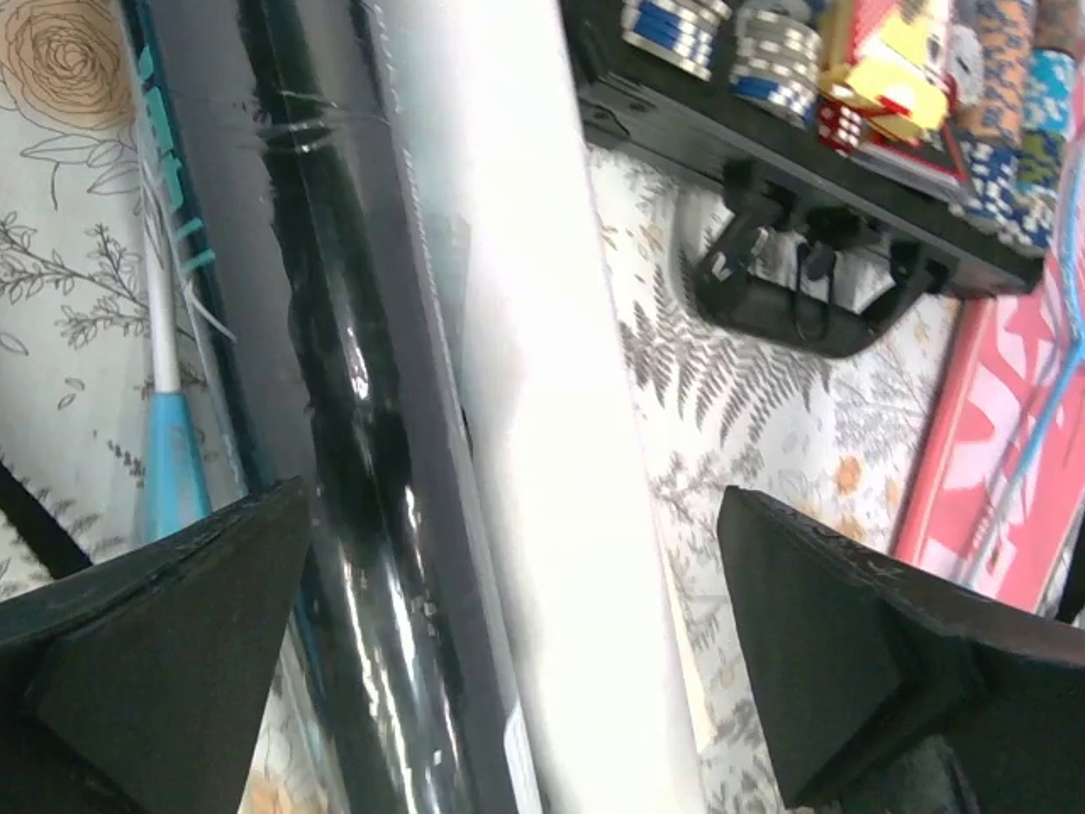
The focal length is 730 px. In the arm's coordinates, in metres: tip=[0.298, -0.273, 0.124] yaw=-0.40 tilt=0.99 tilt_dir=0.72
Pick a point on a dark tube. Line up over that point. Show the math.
Dark tube: at (278, 170)
Spot straight below the gripper: (400, 480)
Offset right in the picture ≈ -0.032 m
Offset up in the picture ≈ 0.076 m
Picture right, in the arm's axes = (cos(yaw), sin(yaw)) = (cos(-0.40), sin(-0.40)) = (0.921, -0.389)
Picture up, in the arm's axes = (-sin(yaw), cos(yaw)) = (0.389, 0.921)
Move = offset right × picture right + offset up × picture up = -0.032 × (0.921, -0.389) + 0.076 × (0.389, 0.921) = (0.000, 0.082) m
New position = tip + move = (0.298, -0.273) + (0.000, 0.082) = (0.298, -0.191) m
Distance to move = √(0.000² + 0.082²) = 0.082 m
Lined up before moving (within 0.02 m)? 0.082 ≥ 0.02, so no
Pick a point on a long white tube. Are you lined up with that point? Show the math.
Long white tube: at (482, 92)
Spot straight below the gripper: (400, 480)
Offset right in the picture ≈ 0.024 m
Offset up in the picture ≈ 0.108 m
Picture right, in the arm's axes = (cos(yaw), sin(yaw)) = (cos(-0.40), sin(-0.40)) = (0.921, -0.389)
Picture up, in the arm's axes = (-sin(yaw), cos(yaw)) = (0.389, 0.921)
Move = offset right × picture right + offset up × picture up = 0.024 × (0.921, -0.389) + 0.108 × (0.389, 0.921) = (0.064, 0.090) m
New position = tip + move = (0.298, -0.273) + (0.064, 0.090) = (0.362, -0.183) m
Distance to move = √(0.064² + 0.090²) = 0.110 m
Lined up (within 0.02 m)? 0.110 ≥ 0.02, so no
